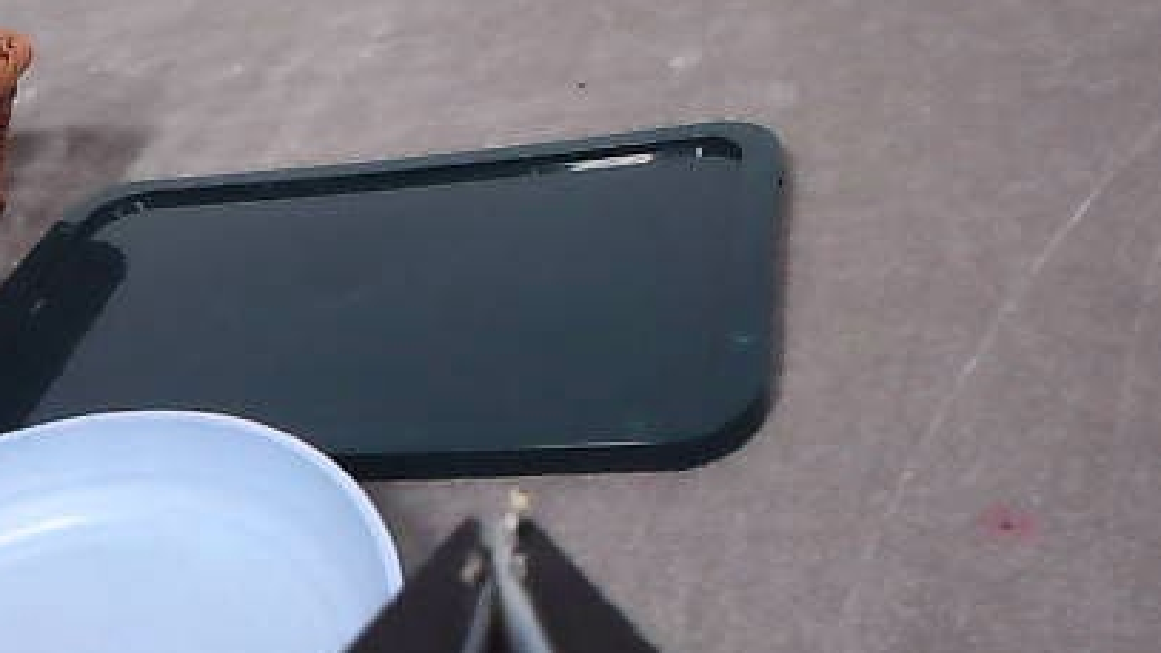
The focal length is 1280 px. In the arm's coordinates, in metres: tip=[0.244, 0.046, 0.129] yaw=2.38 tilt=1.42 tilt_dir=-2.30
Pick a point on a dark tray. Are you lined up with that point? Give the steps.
Dark tray: pixel (420, 312)
Going straight down, the gripper lands: below the image
Gap right in the image ≈ -0.043 m
Gap up in the image ≈ 0.234 m
Image right, in the arm's axes = (cos(yaw), sin(yaw)) = (cos(2.38), sin(2.38)) = (-0.724, 0.690)
Image up, in the arm's axes = (-sin(yaw), cos(yaw)) = (-0.690, -0.724)
Move = gap right × image right + gap up × image up = -0.043 × (-0.724, 0.690) + 0.234 × (-0.690, -0.724) = (-0.130, -0.199) m
Target = tip + move = (0.244, 0.046) + (-0.130, -0.199) = (0.114, -0.153) m
Length of the move = √((-0.130)² + (-0.199)²) = 0.238 m
Lined up (within 0.02 m)? 0.238 ≥ 0.02, so no
